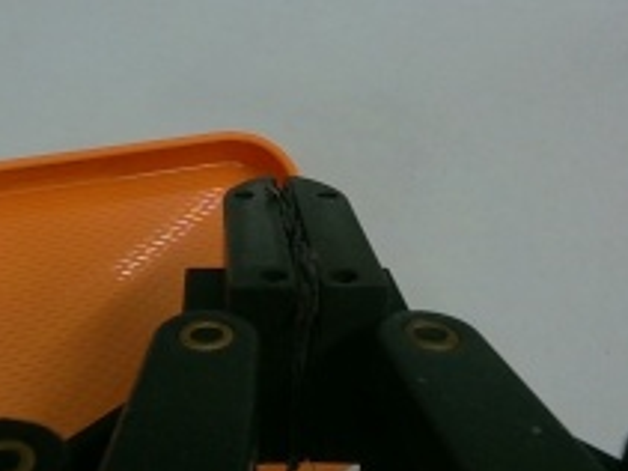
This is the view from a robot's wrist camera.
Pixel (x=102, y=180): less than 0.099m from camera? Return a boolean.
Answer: false
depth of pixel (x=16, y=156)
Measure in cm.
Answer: 14.1cm
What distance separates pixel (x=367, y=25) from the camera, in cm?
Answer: 18.9cm
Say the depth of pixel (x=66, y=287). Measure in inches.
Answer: 5.0in
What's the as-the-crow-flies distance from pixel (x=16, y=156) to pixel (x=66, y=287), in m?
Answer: 0.037m
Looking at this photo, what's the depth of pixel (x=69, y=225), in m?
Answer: 0.134m
